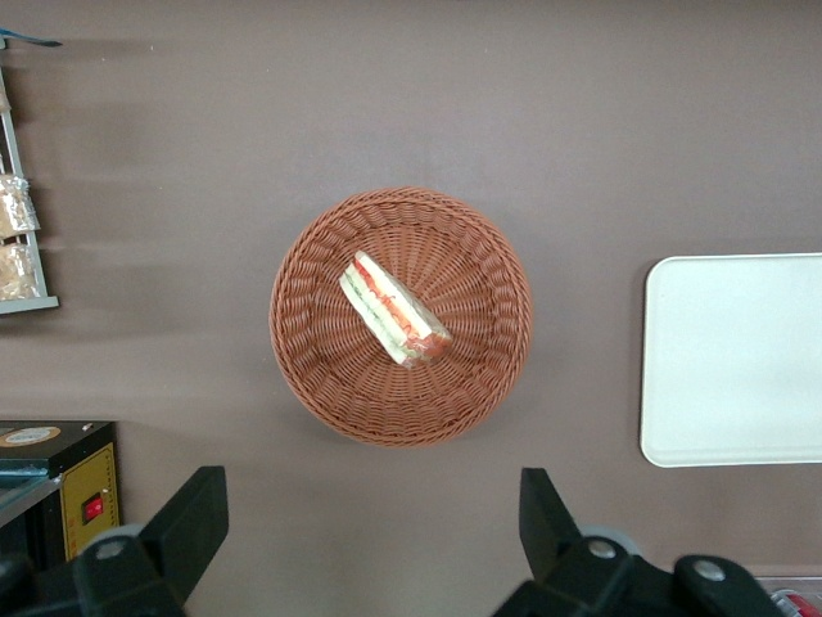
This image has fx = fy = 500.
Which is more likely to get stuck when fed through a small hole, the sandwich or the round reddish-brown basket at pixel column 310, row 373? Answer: the round reddish-brown basket
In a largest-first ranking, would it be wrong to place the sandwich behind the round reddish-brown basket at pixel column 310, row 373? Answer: no
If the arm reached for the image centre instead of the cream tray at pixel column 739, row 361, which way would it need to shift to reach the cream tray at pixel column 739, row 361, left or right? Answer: right
